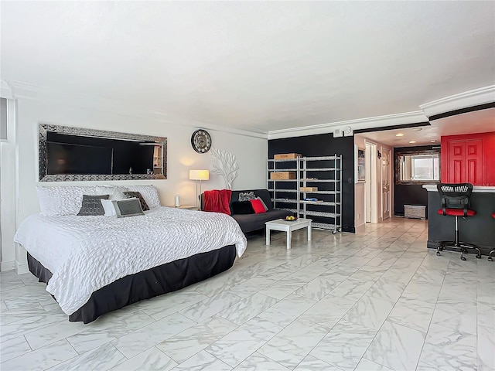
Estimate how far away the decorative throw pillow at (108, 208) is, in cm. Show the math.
Endpoints: (106, 199), (111, 216)
Physical size ≈ 23.4 cm
Size in the image = √((111 - 106)² + (216 - 199)²) = 18 px
Focal length ≈ 280 px
Distance = focal length × physical size / size in the image = 280 × 23.4 / 18 = 364.0 cm
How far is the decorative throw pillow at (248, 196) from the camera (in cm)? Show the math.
Endpoints: (238, 197), (255, 196)
Physical size ≈ 38.4 cm
Size in the image = √((255 - 238)² + (197 - 196)²) = 17 px
Distance = focal length × physical size / size in the image = 280 × 38.4 / 17 = 632.5 cm
